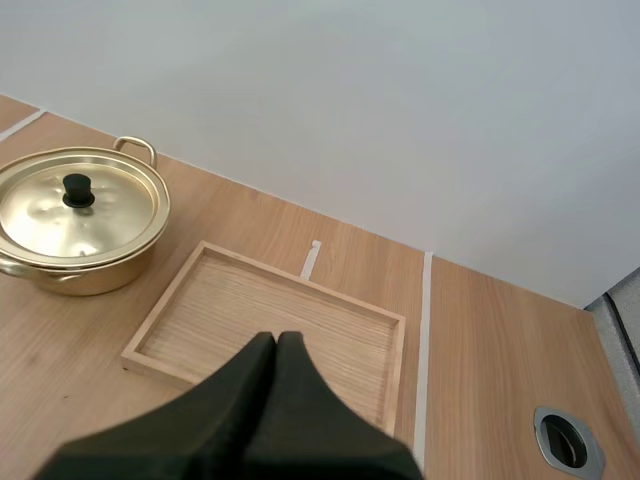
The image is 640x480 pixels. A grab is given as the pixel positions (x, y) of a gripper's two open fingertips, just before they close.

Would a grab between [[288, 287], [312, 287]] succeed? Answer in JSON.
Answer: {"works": false, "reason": "too_narrow"}

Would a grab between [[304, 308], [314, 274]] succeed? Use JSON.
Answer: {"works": true}

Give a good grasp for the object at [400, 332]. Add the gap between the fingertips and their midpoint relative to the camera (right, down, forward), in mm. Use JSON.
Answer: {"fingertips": [[292, 301], [305, 273]], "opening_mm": 47, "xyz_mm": [-29, 53, 469]}

